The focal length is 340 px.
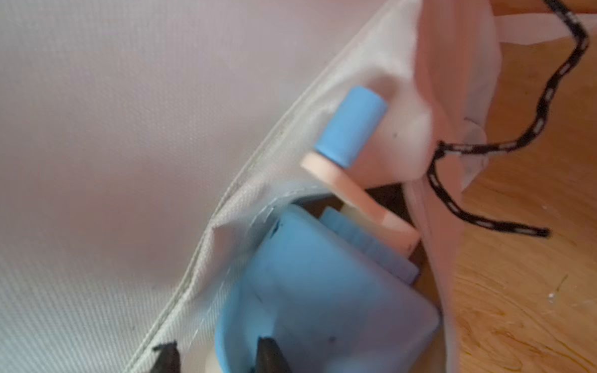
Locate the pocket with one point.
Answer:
(433, 216)

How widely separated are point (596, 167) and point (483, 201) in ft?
0.224

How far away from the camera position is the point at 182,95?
0.071m

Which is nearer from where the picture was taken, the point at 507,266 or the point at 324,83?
the point at 324,83

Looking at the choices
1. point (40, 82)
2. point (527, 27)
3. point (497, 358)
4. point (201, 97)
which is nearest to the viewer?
point (40, 82)

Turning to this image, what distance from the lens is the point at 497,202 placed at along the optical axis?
276 millimetres

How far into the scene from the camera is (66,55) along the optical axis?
0.054 metres

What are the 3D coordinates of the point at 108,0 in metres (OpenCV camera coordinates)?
(-0.035, -0.032, 0.055)

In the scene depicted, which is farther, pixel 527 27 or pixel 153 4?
pixel 527 27

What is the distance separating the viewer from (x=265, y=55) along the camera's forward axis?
82mm

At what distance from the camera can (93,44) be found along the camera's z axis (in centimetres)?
5.6

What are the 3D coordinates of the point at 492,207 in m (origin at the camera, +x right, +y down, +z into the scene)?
(0.130, 0.013, 0.276)

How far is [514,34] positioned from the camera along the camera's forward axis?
0.298 m

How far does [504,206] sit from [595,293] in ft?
0.211

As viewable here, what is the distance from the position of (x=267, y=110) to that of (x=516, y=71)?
0.271m

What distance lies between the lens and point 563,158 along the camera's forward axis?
27.8 cm

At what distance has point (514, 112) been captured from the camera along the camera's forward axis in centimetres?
28.7
